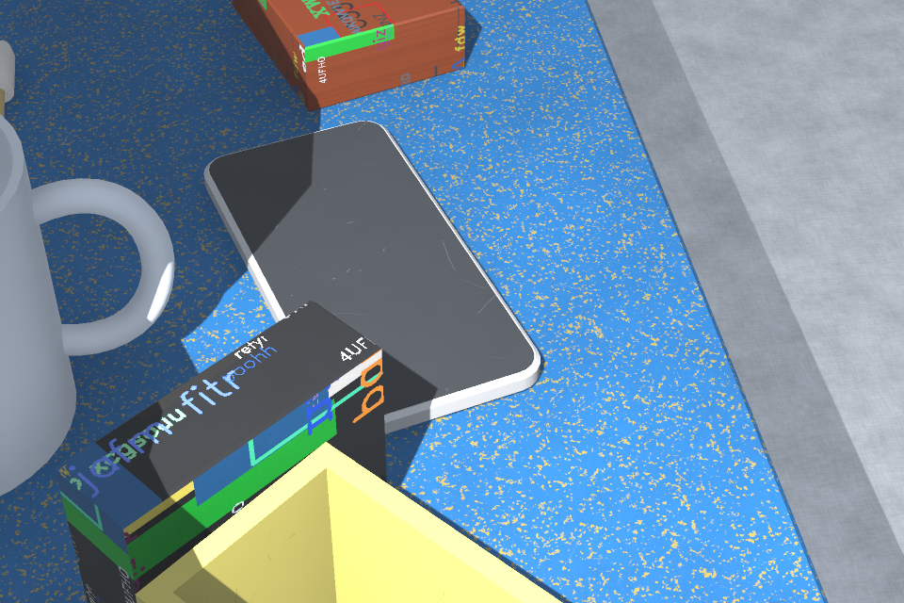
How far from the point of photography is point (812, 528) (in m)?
1.55

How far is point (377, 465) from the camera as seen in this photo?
1.510ft

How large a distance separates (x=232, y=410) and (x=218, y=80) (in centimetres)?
25.6

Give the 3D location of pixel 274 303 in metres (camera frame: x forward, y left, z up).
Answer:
(0.534, 0.059, -0.001)

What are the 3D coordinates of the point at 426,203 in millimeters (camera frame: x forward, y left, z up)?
(572, 9, 35)

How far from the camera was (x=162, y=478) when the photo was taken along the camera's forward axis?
398 mm

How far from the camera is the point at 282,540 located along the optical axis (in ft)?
1.31

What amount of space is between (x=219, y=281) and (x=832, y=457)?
45.94 inches

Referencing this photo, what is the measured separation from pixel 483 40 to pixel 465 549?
1.072 feet

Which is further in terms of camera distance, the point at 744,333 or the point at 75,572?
the point at 744,333

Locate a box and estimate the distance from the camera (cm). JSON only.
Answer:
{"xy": [220, 448], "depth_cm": 40.5}

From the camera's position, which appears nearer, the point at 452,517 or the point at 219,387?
the point at 219,387

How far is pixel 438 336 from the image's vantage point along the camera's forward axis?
0.52 metres

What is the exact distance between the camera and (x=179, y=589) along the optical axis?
372 millimetres

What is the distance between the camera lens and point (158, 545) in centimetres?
40.1

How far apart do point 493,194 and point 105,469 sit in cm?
22.8

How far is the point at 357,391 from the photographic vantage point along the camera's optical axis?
1.423 feet

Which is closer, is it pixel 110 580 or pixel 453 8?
pixel 110 580

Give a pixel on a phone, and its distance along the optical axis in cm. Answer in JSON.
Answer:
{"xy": [374, 266], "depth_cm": 54.7}
